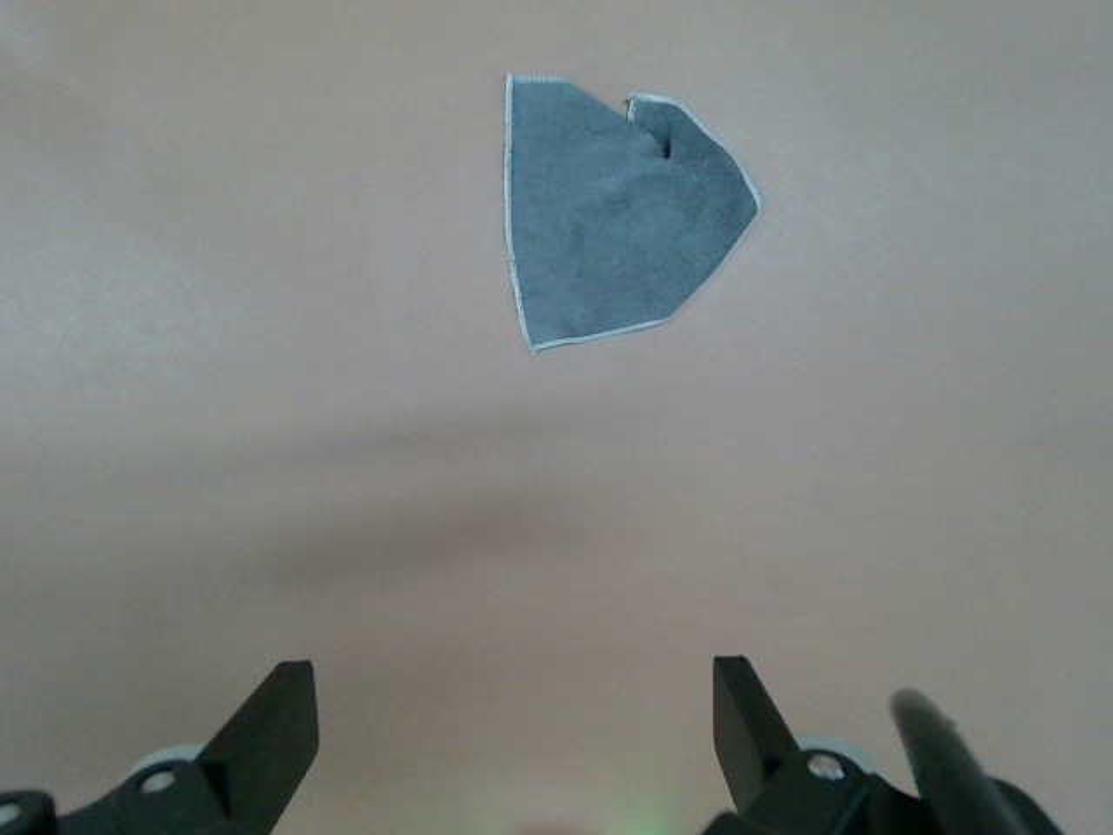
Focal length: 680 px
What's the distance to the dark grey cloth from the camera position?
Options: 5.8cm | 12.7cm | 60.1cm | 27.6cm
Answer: 60.1cm
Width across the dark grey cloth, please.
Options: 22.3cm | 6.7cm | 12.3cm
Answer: 22.3cm
